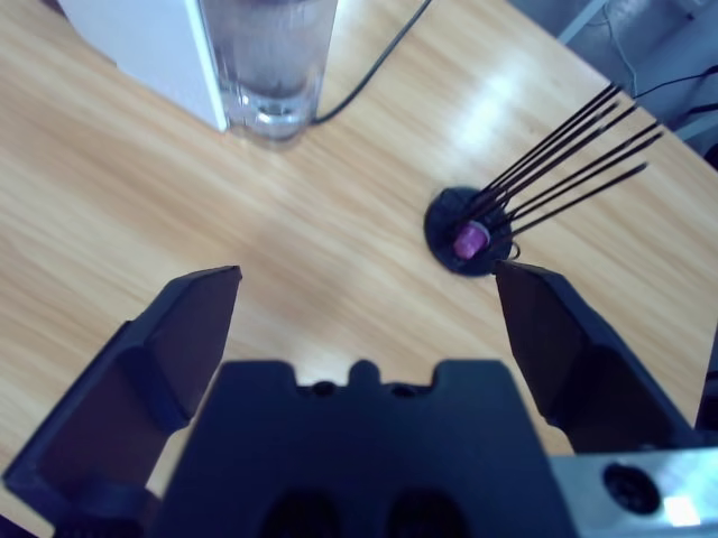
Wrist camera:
depth order pixel [655, 481] vs pixel [168, 361] - farther: pixel [168, 361]
depth order pixel [403, 194] vs pixel [204, 233] - farther: pixel [403, 194]
depth order pixel [247, 175] vs pixel [73, 473] - farther: pixel [247, 175]
